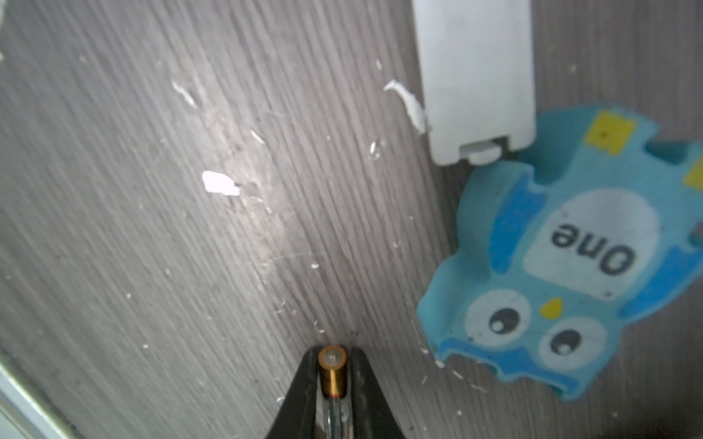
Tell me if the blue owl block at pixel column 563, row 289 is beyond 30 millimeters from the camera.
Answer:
Yes
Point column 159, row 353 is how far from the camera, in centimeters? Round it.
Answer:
~10 centimeters
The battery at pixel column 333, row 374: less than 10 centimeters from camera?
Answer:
Yes
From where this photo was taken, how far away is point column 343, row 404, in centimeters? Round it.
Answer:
~9 centimeters
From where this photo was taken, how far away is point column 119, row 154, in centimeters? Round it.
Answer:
~8 centimeters
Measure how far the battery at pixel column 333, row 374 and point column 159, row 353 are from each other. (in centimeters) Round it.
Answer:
~7 centimeters
